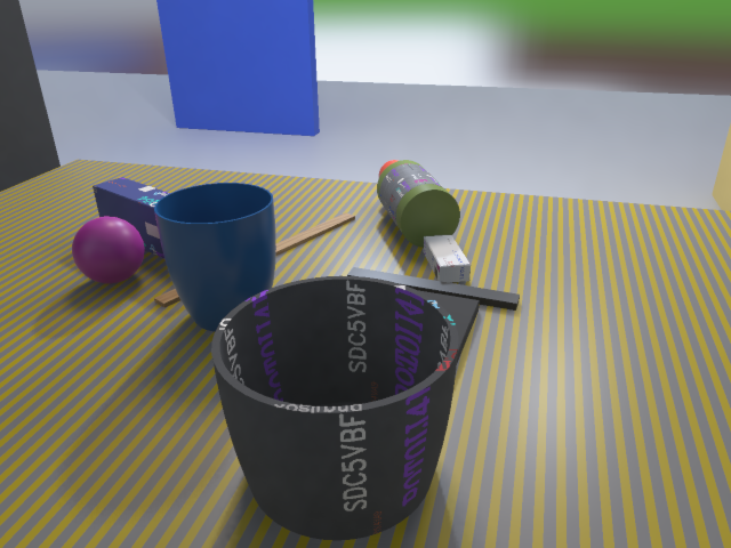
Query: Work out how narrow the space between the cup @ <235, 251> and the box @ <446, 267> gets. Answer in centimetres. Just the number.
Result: 12
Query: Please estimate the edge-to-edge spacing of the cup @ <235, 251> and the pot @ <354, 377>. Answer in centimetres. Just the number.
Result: 8
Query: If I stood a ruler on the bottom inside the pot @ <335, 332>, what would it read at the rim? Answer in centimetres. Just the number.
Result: 7
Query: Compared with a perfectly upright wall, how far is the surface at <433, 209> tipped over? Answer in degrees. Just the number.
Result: 0
